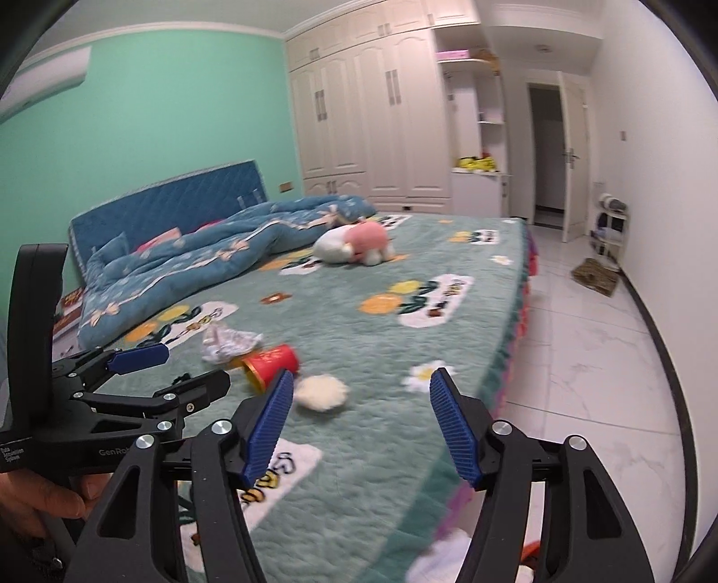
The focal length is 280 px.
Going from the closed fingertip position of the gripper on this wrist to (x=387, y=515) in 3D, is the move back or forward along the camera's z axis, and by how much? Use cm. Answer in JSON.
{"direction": "forward", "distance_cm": 7.7}

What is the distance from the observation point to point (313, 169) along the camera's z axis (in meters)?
2.663

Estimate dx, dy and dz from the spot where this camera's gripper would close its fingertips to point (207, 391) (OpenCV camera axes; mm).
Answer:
(-87, 14, 7)

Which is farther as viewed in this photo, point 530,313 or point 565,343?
point 530,313

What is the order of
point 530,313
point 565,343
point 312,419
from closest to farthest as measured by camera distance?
point 312,419 → point 565,343 → point 530,313

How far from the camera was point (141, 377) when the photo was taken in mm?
451

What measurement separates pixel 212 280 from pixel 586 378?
1578mm

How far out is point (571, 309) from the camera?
4.372ft

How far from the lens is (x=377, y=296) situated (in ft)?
2.126

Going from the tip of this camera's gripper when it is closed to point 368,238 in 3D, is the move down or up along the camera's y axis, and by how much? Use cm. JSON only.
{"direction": "up", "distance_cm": 23.4}

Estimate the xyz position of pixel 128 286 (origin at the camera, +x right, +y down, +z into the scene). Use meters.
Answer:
(-0.904, -0.069, 0.810)

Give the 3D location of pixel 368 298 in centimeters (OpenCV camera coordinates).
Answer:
(2.4, -1.1, 64.7)

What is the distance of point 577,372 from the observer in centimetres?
91.5

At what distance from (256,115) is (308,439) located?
284.0 cm

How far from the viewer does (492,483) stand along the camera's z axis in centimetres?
6.1

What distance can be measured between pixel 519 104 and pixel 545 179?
155.6 centimetres

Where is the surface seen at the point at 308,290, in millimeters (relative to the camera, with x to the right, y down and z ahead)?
(-138, -36, 765)

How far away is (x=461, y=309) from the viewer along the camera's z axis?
539 mm

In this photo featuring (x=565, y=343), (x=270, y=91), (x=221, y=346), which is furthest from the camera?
(x=270, y=91)

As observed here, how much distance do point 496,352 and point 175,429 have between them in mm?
456

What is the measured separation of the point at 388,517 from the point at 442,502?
0.199 ft

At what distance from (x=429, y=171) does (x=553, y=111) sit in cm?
341.9

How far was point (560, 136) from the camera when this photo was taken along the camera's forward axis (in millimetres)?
2994

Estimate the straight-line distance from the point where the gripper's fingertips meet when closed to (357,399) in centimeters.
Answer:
26.9

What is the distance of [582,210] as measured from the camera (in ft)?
7.852

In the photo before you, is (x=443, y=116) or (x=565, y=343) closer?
(x=565, y=343)

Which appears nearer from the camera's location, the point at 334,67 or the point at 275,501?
the point at 275,501
